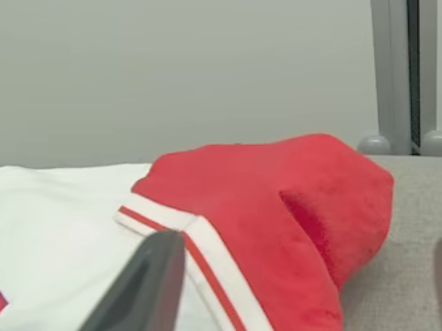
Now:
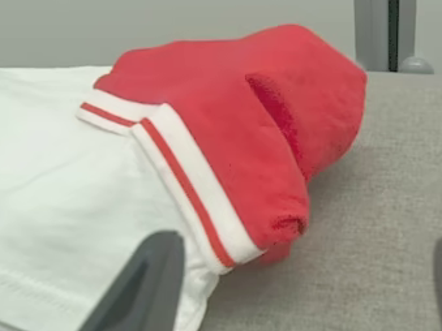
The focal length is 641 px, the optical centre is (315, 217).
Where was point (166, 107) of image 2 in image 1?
[202, 219]
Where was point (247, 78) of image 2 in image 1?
[280, 194]
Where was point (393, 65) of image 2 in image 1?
[415, 141]
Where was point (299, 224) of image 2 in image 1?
out of view
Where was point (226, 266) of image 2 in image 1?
out of view
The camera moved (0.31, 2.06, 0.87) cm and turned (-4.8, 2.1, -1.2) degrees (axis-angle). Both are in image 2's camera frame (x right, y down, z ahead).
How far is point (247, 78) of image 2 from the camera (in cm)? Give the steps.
Same point in image 1: (280, 194)
Lens distortion: small
With the camera's turn undone = (280, 194) rotated by (4.8, -2.1, 1.2) degrees = (257, 139)
Parallax in y = 139 - 78 = 61 px
Pixels from centre = 139 - 217 = -78 px
Depth = (focal length · move down - pixels from centre · move ahead) / parallax = (641 · 2.06 - (-78) · 0.87) / 61 = (1320.46 - (-67.86)) / 61 = 1388.32 / 61 = 22.8 cm
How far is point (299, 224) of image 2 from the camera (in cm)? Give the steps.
Same point in image 1: out of view, so can't triangulate
Estimated depth ≈ 20.7 cm
